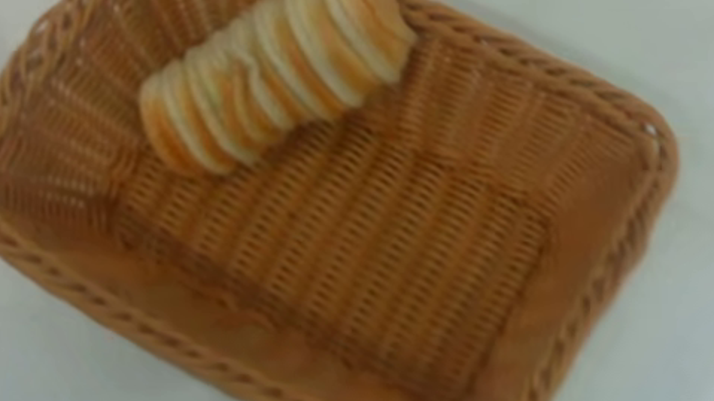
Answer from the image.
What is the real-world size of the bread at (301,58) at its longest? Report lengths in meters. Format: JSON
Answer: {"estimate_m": 0.144}
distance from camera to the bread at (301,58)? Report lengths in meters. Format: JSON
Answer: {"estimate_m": 0.425}
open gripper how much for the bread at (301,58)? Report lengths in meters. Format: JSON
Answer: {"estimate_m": 0.059}
